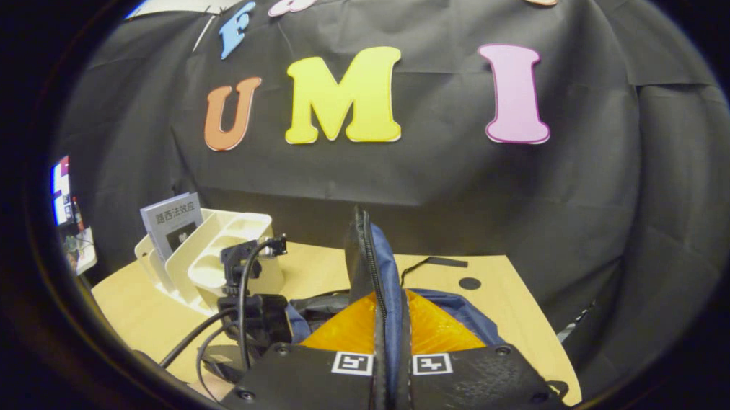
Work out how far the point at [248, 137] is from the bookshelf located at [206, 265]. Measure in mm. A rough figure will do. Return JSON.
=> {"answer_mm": 540}
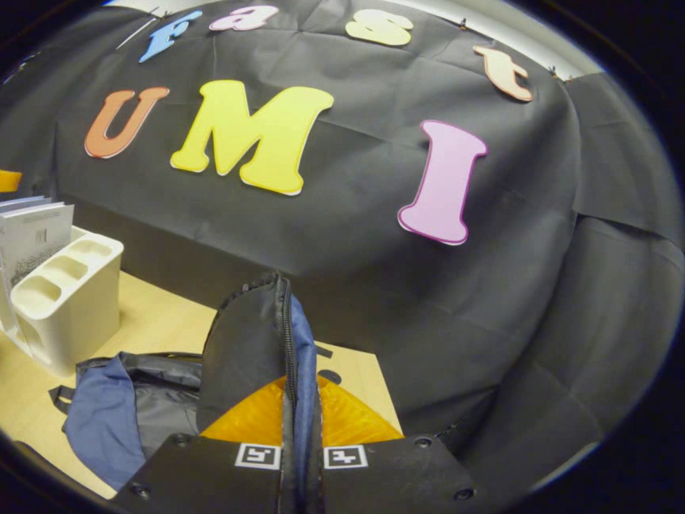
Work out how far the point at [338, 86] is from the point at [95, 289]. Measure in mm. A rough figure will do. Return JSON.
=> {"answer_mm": 692}
